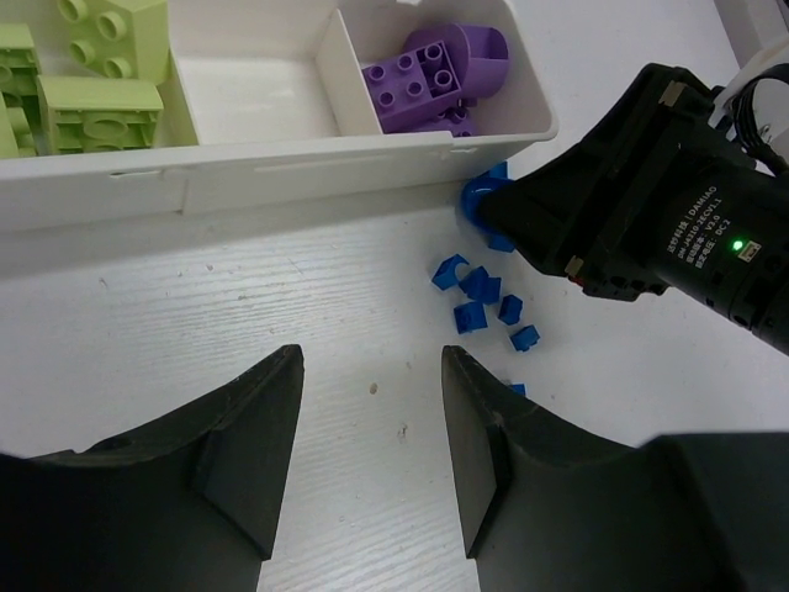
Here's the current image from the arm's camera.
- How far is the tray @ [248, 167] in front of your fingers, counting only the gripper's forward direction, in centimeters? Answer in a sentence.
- The tray @ [248, 167] lies ahead of the gripper tips, along the gripper axis, by 7.5 cm.
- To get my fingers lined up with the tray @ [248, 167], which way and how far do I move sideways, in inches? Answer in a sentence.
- The left/right displacement of the tray @ [248, 167] relative to the tool tip is 2.0 in left.
